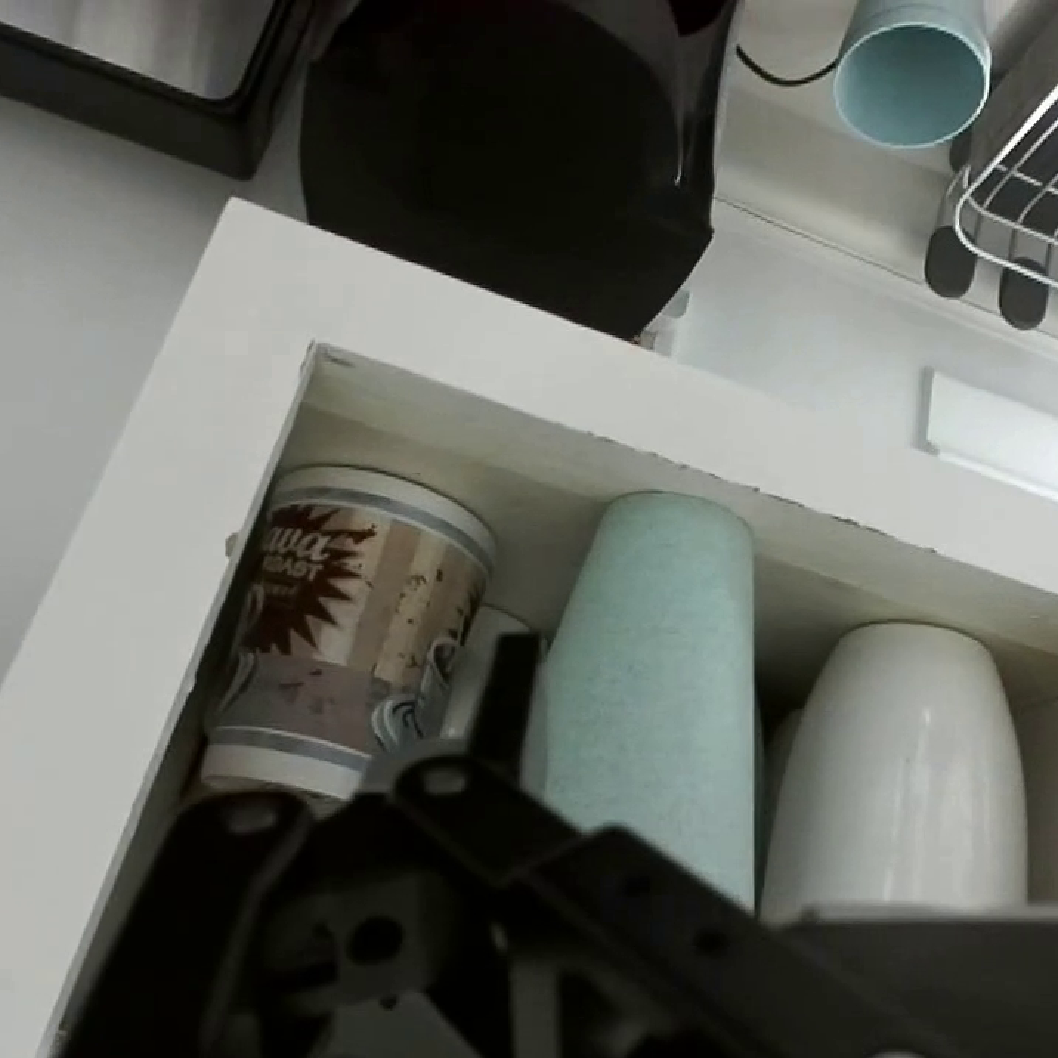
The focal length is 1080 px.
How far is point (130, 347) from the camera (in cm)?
59.9
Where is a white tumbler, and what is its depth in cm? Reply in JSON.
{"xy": [899, 825], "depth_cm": 38.4}
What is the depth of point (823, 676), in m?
0.444
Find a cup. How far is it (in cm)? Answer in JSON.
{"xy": [912, 61], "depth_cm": 65.5}
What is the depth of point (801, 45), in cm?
76.2
